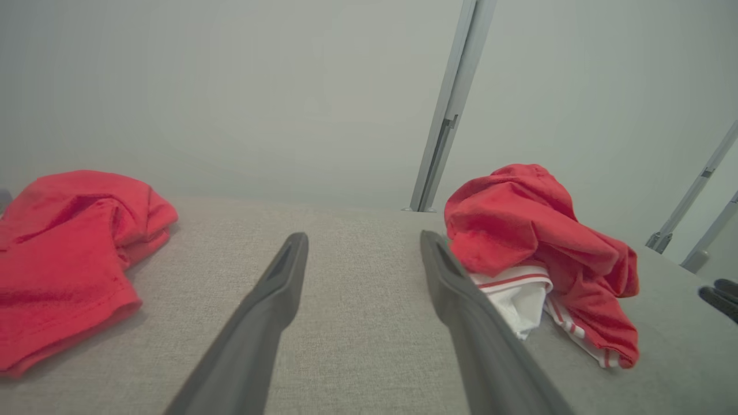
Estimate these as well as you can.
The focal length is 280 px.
How far does the point at (405, 228) lie from the point of view of this shot (mm)? Just the number. Answer: 410
Could you estimate how far the point at (213, 321) is from the camera (mm)? Just the number. Answer: 216
Tell me the distance from the camera to the point at (545, 342). In mm, please. Just the number. Answer: 250
